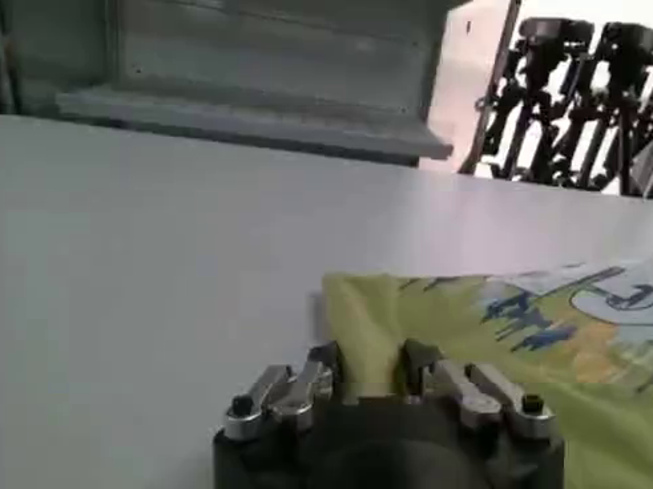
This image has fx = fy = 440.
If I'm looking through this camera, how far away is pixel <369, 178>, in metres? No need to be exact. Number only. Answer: 0.52
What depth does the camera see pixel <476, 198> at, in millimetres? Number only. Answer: 505
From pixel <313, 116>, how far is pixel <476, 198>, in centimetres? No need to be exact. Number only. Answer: 71
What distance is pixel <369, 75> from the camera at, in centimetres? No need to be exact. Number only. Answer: 133
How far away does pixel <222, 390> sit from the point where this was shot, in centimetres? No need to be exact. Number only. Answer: 20
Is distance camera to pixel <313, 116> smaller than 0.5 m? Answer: No.
